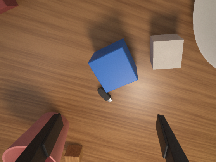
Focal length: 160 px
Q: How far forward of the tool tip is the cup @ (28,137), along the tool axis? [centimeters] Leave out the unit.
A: 6.5
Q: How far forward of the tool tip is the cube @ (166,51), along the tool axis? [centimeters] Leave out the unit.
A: 9.9
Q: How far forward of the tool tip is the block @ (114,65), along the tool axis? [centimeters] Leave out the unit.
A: 8.9
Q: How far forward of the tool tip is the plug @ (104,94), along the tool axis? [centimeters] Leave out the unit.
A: 12.8
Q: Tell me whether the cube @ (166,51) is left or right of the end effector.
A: right
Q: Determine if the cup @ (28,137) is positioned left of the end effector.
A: yes
